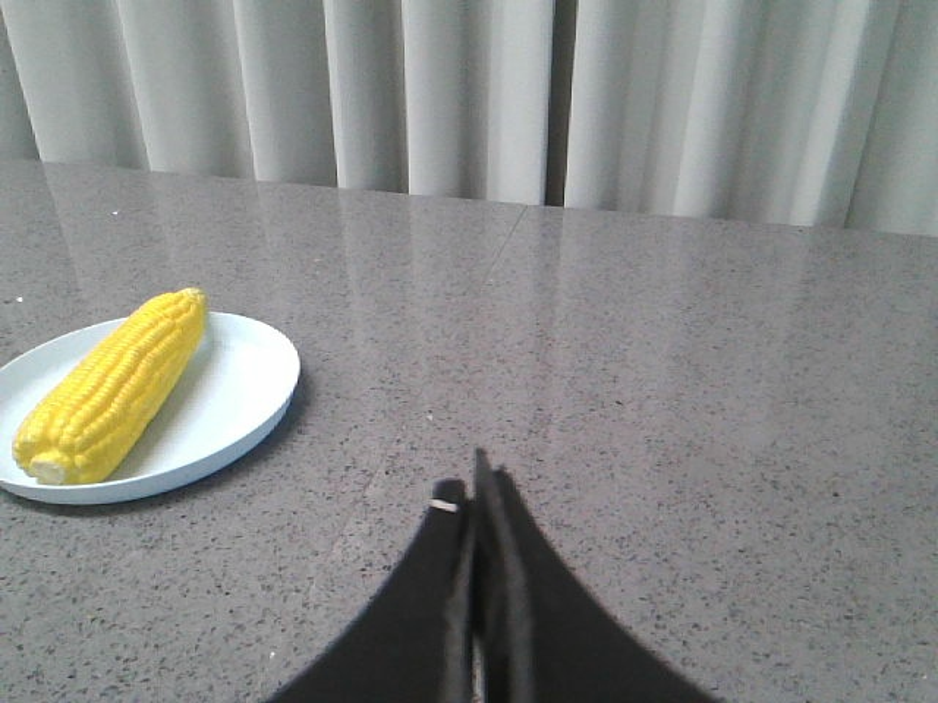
To fit around the corn, the fingers should spread 54 mm.
The plate lies at roughly 458 mm from the camera.
